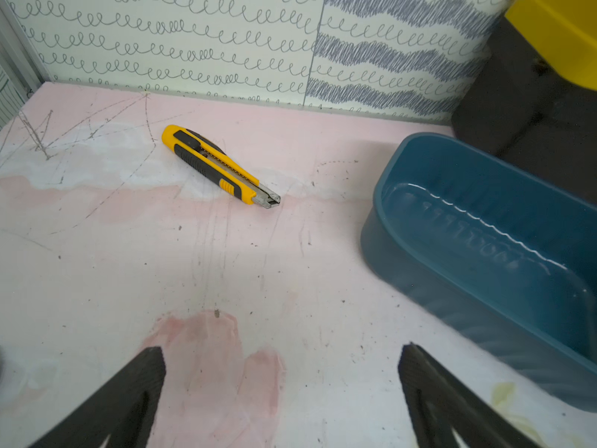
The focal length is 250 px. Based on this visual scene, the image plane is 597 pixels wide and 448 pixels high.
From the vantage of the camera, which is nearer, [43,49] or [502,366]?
[502,366]

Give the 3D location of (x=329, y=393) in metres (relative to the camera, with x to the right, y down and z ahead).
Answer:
(0.022, 0.115, 0.187)

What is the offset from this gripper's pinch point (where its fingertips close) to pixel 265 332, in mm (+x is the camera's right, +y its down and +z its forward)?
(-20, 32, 103)

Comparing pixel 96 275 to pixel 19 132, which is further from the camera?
pixel 19 132

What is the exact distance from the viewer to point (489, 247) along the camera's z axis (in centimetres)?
28.7

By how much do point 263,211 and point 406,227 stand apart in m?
0.158

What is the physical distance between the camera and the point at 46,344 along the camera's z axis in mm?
165

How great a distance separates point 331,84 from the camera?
384mm

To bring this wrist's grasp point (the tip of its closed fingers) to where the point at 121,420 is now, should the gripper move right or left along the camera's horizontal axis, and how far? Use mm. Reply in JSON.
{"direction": "left", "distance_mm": 45}

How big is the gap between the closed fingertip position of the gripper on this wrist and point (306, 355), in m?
0.111

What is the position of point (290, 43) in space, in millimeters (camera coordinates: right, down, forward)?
(-12, -229, 336)

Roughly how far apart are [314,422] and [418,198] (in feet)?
0.802

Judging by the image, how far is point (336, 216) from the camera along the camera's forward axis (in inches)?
10.89

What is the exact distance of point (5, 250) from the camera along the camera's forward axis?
190mm

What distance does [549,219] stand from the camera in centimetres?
26.8

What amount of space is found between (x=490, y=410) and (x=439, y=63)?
16.77 inches

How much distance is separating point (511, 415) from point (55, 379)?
12.78 inches

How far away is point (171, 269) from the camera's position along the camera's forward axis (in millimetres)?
210

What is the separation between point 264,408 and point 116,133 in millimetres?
310

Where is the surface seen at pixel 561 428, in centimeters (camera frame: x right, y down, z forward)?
(19.5, 14.3, 20.5)

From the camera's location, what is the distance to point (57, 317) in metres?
0.174

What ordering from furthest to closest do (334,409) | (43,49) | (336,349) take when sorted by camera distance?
(43,49), (336,349), (334,409)

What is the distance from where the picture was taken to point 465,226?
0.980ft

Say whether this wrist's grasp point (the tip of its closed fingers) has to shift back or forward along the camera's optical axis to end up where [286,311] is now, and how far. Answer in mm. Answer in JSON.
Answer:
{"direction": "forward", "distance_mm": 115}

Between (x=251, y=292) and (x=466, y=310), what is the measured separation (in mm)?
164

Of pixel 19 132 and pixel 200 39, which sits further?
pixel 200 39

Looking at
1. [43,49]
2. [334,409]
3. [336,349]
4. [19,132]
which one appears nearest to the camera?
[334,409]
